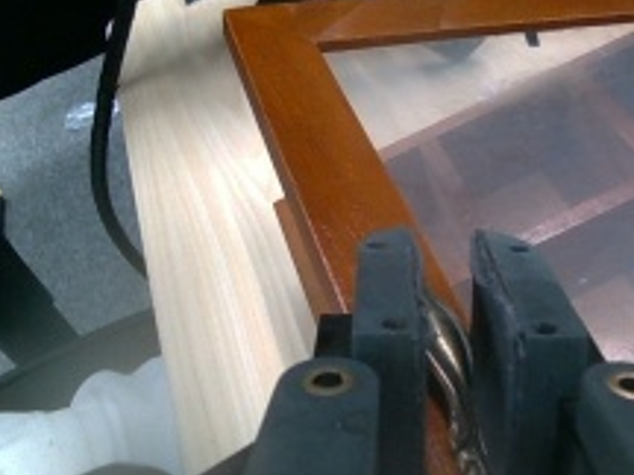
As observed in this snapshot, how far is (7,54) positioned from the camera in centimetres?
145.0

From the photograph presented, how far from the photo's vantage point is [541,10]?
0.842 feet

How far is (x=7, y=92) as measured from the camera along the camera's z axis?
1493 millimetres

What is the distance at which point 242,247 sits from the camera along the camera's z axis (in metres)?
0.321

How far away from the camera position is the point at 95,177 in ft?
1.541

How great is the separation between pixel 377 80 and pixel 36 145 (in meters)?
1.635

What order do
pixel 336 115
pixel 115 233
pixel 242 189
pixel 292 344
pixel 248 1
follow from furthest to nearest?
1. pixel 115 233
2. pixel 248 1
3. pixel 242 189
4. pixel 292 344
5. pixel 336 115

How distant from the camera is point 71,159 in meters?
1.598

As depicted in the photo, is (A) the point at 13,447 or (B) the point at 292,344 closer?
(B) the point at 292,344

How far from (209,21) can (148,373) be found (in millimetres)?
238

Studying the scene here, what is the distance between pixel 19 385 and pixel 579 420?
516 mm

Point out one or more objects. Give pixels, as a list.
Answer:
- small brass handle [447,359]
- glass-paned lid [294,115]

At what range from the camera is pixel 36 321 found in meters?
0.529

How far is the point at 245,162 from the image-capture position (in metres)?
0.355

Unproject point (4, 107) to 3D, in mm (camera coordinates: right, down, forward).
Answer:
(-842, -355, 1836)

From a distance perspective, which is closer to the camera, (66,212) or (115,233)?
(115,233)

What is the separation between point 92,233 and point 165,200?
1135 mm

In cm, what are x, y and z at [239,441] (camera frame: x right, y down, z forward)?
(-3.1, 8.3, 26.3)
